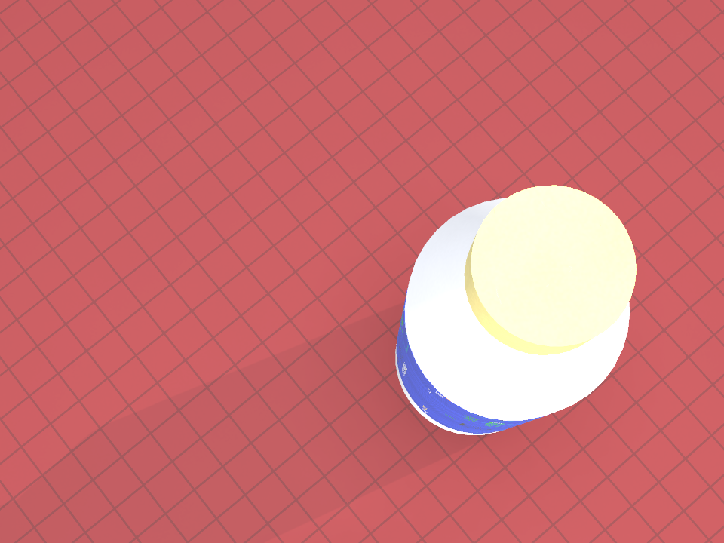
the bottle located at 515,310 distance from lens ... 18.1 centimetres
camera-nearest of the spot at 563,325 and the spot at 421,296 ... The spot at 563,325
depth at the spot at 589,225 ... 18.4 centimetres
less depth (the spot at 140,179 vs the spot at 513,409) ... The spot at 513,409
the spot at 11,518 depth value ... 31.5 centimetres
